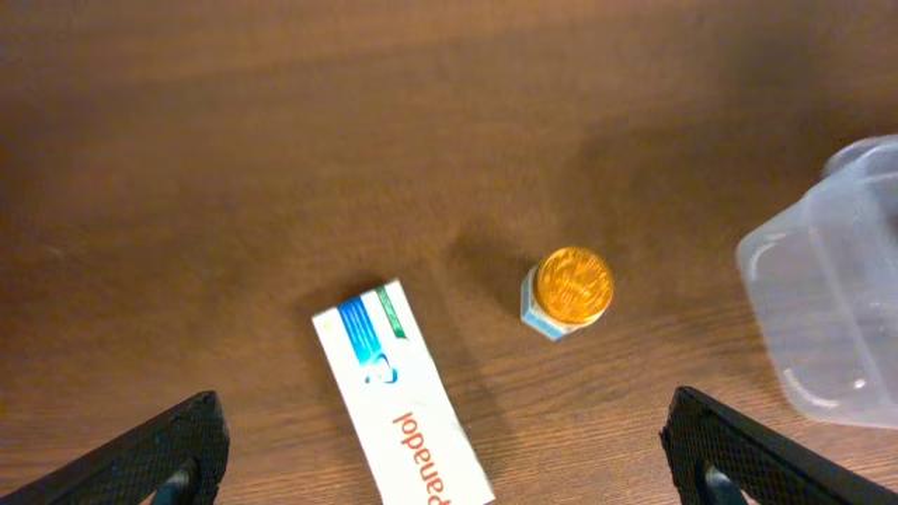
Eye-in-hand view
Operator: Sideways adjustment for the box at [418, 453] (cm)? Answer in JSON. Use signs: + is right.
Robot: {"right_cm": -1.5}
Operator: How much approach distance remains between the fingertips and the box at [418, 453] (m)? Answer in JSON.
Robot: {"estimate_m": 0.086}
